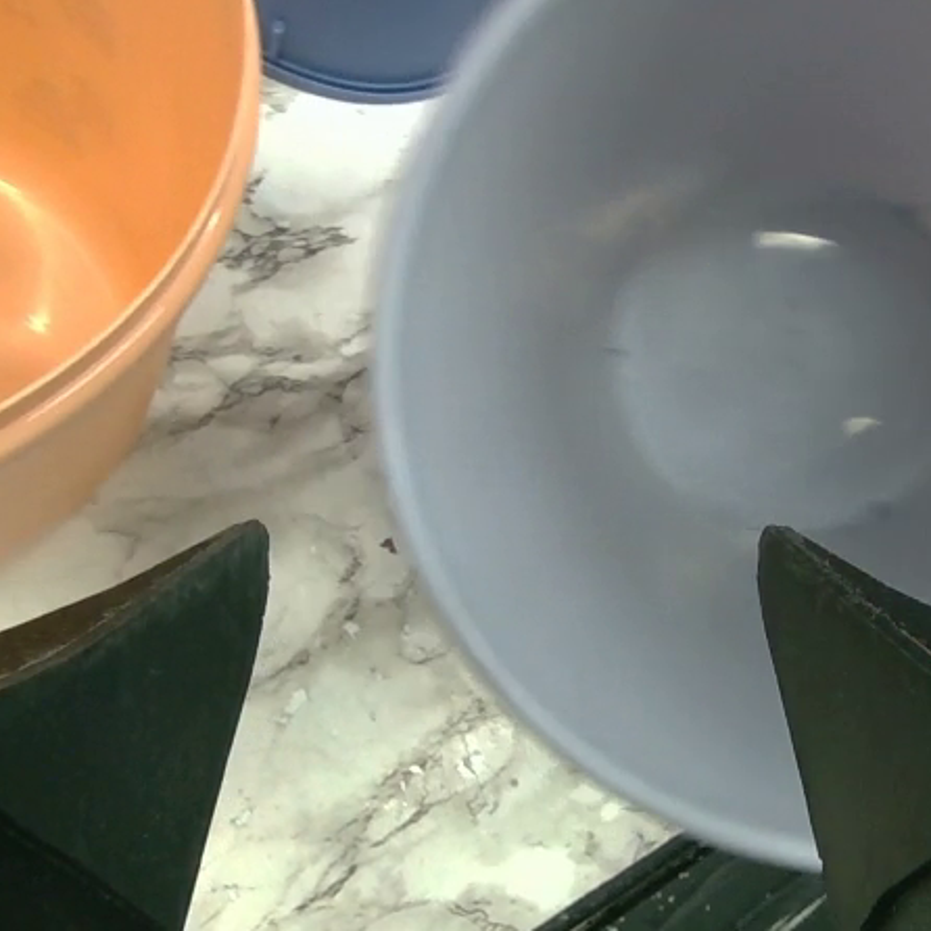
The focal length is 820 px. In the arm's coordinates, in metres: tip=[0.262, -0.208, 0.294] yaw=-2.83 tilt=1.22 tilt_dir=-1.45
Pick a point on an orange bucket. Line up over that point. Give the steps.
Orange bucket: pixel (67, 74)
Where the gripper would land: (266, 633)
Offset right in the image ≈ -0.109 m
Offset up in the image ≈ 0.195 m
Image right, in the arm's axes = (cos(yaw), sin(yaw)) = (cos(-2.83), sin(-2.83)) = (-0.952, -0.307)
Image up, in the arm's axes = (-sin(yaw), cos(yaw)) = (0.307, -0.952)
Move = offset right * image right + offset up * image up = -0.109 * (-0.952, -0.307) + 0.195 * (0.307, -0.952) = (0.164, -0.152) m
New position = tip + move = (0.262, -0.208) + (0.164, -0.152) = (0.426, -0.360) m
Length of the move = sqrt(0.164^2 + (-0.152)^2) = 0.224 m
Lined up before moving (within 0.02 m)? 0.224 >= 0.02, so no
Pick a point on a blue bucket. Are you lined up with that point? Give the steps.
Blue bucket: pixel (368, 11)
Where the gripper would land: (266, 633)
Offset right in the image ≈ 0.009 m
Offset up in the image ≈ 0.312 m
Image right, in the arm's axes = (cos(yaw), sin(yaw)) = (cos(-2.83), sin(-2.83)) = (-0.952, -0.307)
Image up, in the arm's axes = (-sin(yaw), cos(yaw)) = (0.307, -0.952)
Move = offset right * image right + offset up * image up = 0.009 * (-0.952, -0.307) + 0.312 * (0.307, -0.952) = (0.087, -0.300) m
New position = tip + move = (0.262, -0.208) + (0.087, -0.300) = (0.349, -0.508) m
Length of the move = sqrt(0.087^2 + (-0.300)^2) = 0.312 m
Lined up (within 0.02 m)? 0.312 >= 0.02, so no
